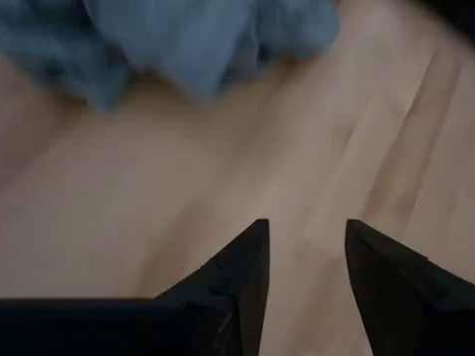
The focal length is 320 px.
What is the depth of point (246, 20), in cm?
23.9
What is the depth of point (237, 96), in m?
0.297
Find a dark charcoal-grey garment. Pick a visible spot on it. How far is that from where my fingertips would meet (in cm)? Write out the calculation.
Where the fingertips would meet: pixel (311, 236), depth ≈ 11.0 cm
Dark charcoal-grey garment: pixel (203, 41), depth ≈ 21.9 cm
Ahead = object depth − fingertip depth = 21.9 − 11.0 = 10.9 cm
Right of the fingertips ≈ -6.4 cm
Down from the fingertips ≈ -11.5 cm
Distance = √(ahead² + right² + down²) = √(10.9² + (-6.4)² + (-11.5)²) = 17.1 cm
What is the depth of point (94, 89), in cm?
23.8
